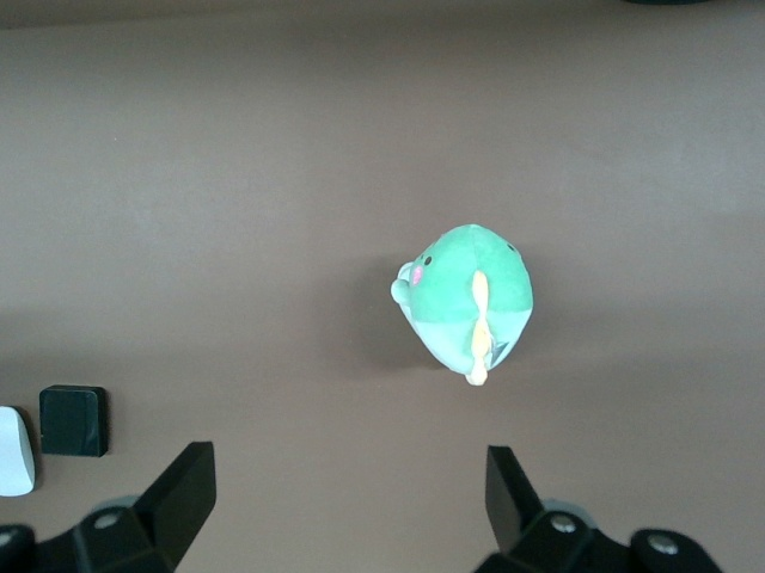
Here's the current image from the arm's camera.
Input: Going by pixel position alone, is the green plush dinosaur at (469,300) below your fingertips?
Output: no
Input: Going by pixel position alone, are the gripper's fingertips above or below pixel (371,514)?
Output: above
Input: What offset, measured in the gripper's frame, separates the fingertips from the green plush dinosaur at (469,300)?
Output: 0.078 meters to the right / 0.027 meters up / 0.201 meters forward
